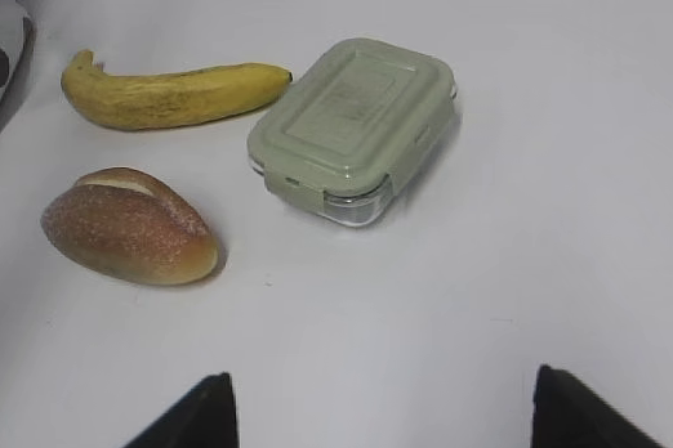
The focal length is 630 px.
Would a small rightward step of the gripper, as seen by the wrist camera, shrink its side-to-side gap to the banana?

no

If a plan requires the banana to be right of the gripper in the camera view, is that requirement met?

no

